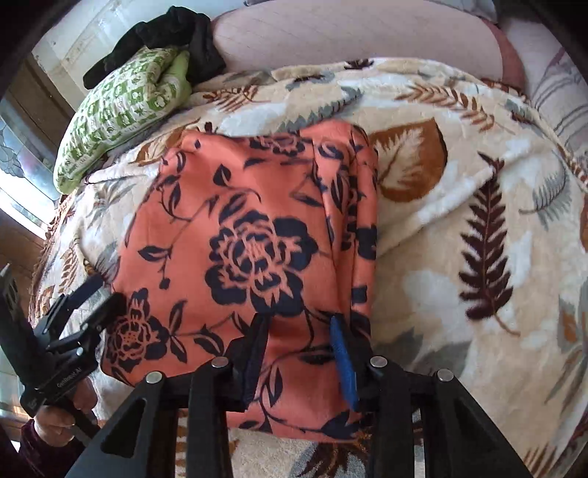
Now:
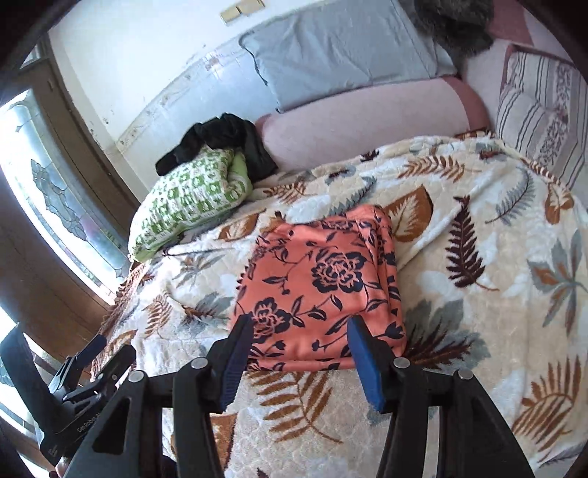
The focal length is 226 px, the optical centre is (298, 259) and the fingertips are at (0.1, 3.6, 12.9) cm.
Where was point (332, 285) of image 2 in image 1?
[237, 289]
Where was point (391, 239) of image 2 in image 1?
[375, 191]
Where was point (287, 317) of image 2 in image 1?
[163, 335]
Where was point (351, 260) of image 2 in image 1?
[283, 241]
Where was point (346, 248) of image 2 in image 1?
[279, 204]
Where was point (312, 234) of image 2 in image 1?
[226, 152]
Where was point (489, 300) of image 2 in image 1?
[503, 350]
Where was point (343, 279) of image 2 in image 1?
[260, 280]
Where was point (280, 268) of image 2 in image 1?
[165, 230]
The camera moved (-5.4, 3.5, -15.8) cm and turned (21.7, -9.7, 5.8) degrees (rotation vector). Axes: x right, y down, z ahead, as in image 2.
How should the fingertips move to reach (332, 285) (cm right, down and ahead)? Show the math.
In image 1: (237, 289)
Lens distortion: small
Without the rotation = (237, 289) rotated by (-21.7, 9.7, -5.8) degrees = (280, 388)
Parallax in y = 388 - 285 = 103 px
Pixels from centre = 388 - 259 = 129 px
Depth = (focal length · move down - pixels from centre · move ahead) / parallax = (226 · 3.5 - 129 · (-15.8)) / 103 = (791 - (-2038.2)) / 103 = 2829.2 / 103 = 27.5 cm
Right of the camera ≈ 4.2 cm
Down from the camera ≈ 3.3 cm
Offset = (right, down, depth) - fingertips = (4.2, 3.3, 27.5) - (0.1, 3.6, 12.9) = (4.1, -0.3, 14.6) cm
Between the fingers? no
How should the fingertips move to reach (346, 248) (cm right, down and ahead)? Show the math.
In image 1: (279, 204)
Lens distortion: small
Without the rotation = (279, 204) rotated by (-21.7, 9.7, -5.8) degrees = (317, 291)
Parallax in y = 291 - 248 = 43 px
Pixels from centre = 291 - 259 = 32 px
Depth = (focal length · move down - pixels from centre · move ahead) / parallax = (226 · 3.5 - 32 · (-15.8)) / 43 = (791 - (-505.6)) / 43 = 1296.6 / 43 = 30.2 cm
Right of the camera ≈ 6.6 cm
Down from the camera ≈ -1.5 cm
Offset = (right, down, depth) - fingertips = (6.6, -1.5, 30.2) - (0.1, 3.6, 12.9) = (6.5, -5.1, 17.3) cm
Between the fingers? no
